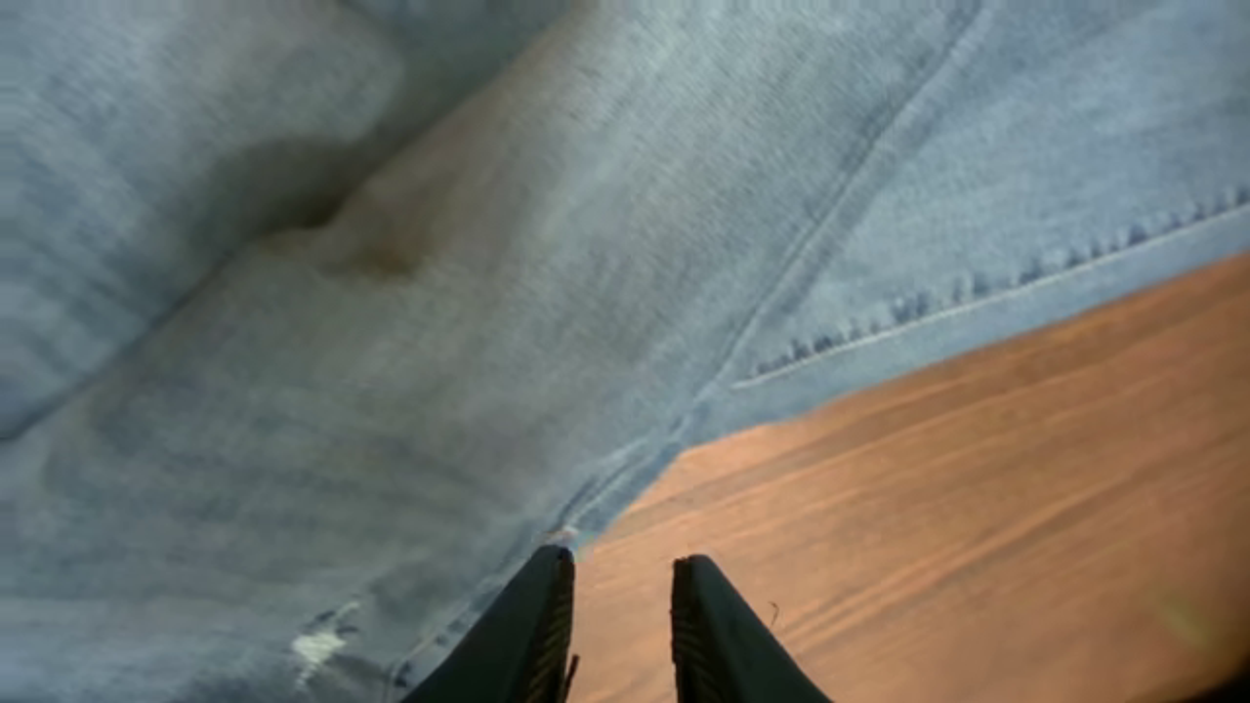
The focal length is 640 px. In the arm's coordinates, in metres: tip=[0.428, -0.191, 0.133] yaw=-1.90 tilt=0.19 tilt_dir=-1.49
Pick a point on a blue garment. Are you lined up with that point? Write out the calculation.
Blue garment: at (723, 206)
Where the gripper would land: (559, 304)
Offset right in the image ≈ 0.055 m
Offset up in the image ≈ 0.034 m
Image right, in the arm's axes = (cos(yaw), sin(yaw)) = (cos(-1.90), sin(-1.90)) = (-0.323, -0.946)
Image up, in the arm's axes = (-sin(yaw), cos(yaw)) = (0.946, -0.323)
Move = offset right × image right + offset up × image up = 0.055 × (-0.323, -0.946) + 0.034 × (0.946, -0.323) = (0.014, -0.063) m
New position = tip + move = (0.428, -0.191) + (0.014, -0.063) = (0.442, -0.254) m
Distance to move = √(0.014² + (-0.063)²) = 0.065 m
Lined up (within 0.02 m)? 0.065 ≥ 0.02, so no
